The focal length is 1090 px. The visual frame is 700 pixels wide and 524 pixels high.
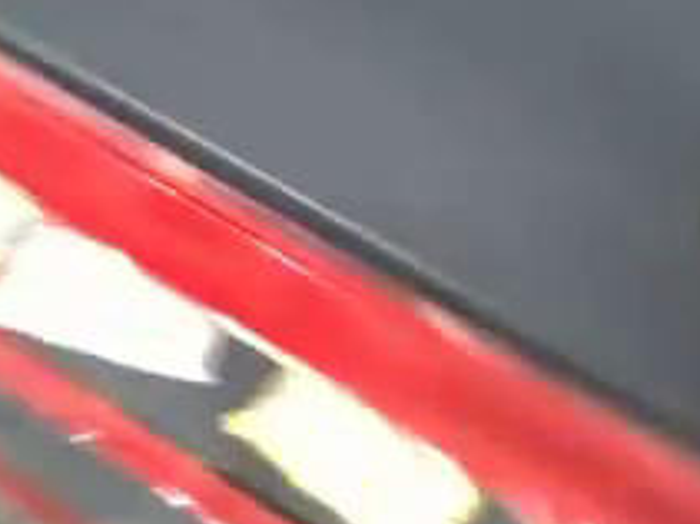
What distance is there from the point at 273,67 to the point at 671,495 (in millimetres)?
150

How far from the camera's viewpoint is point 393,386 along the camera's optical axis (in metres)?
0.291

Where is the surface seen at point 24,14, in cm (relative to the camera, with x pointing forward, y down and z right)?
(31.1, -7.2, -9.6)

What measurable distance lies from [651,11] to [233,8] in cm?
12.0

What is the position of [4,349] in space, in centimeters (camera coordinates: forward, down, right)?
(70.3, 5.9, -22.9)

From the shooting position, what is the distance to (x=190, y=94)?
0.992ft

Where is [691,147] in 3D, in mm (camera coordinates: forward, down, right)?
(308, -30, 89)

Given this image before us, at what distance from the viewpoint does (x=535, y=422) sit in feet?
0.907

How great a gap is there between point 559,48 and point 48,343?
0.469m

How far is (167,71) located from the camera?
305 mm

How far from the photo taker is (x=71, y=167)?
0.995 ft

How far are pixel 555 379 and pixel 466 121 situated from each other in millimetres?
76

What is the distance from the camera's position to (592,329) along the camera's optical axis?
0.281 meters

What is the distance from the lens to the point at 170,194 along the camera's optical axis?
0.959ft

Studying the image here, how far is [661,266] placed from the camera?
0.290m

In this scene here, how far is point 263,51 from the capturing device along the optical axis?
1.020ft

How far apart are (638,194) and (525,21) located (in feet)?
0.201

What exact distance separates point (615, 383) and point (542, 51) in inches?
3.89
